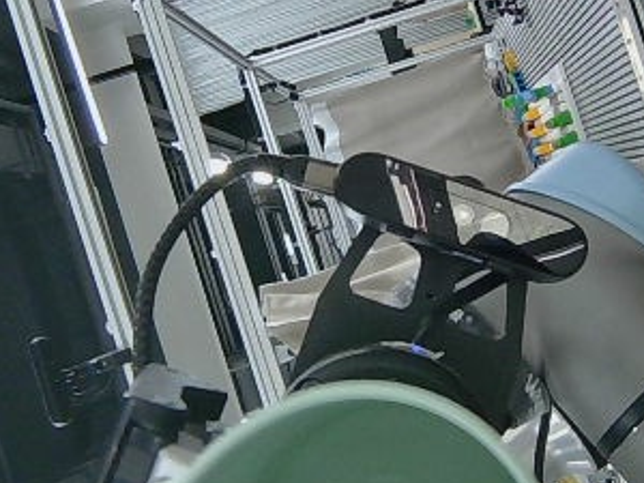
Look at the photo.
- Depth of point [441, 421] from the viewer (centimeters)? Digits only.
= 23.4
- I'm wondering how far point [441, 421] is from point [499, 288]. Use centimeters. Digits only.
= 12.1
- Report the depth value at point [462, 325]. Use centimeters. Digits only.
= 34.5
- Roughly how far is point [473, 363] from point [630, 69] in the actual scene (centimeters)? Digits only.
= 198.5
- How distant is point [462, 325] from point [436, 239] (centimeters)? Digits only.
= 4.0
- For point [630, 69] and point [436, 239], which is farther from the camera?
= point [630, 69]
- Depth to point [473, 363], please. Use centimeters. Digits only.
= 33.4
